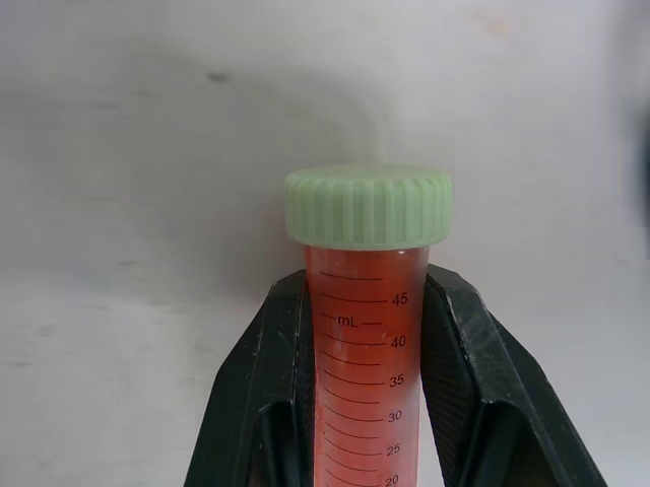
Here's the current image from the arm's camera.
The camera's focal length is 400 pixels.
est. distance the surface at x=277, y=72 to the surface at x=191, y=298:
5.7 cm.
the surface at x=343, y=439 to the surface at x=268, y=82 dist:
8.2 cm.
more distant of the surface at x=127, y=467 / the surface at x=446, y=461:
The surface at x=127, y=467.
